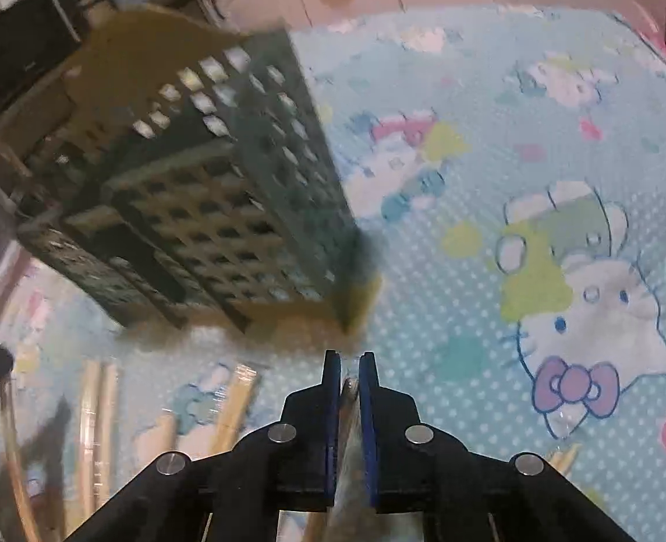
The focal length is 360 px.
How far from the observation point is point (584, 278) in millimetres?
143

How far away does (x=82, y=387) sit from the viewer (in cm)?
21.0

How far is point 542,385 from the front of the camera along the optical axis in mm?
126

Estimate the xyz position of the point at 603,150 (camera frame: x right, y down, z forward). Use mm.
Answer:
(181, -82, 180)

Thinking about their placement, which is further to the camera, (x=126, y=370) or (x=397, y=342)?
(x=126, y=370)

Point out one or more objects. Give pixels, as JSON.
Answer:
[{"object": "black microwave", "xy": [20, 44]}]

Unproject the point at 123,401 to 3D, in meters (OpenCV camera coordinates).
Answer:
(-0.136, 0.083, 0.191)

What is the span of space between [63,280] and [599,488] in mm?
456

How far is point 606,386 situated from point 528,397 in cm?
3.7

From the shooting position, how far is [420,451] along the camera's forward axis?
0.073 m

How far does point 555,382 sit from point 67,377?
32.7cm

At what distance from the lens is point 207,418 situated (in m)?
0.169

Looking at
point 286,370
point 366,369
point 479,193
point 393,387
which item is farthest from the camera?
point 479,193

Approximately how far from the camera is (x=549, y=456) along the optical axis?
10.9 cm

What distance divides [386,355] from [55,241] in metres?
0.190

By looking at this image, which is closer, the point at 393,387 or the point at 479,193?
the point at 393,387

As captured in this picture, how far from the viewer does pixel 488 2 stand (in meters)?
1.078

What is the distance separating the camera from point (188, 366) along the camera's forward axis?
0.628ft
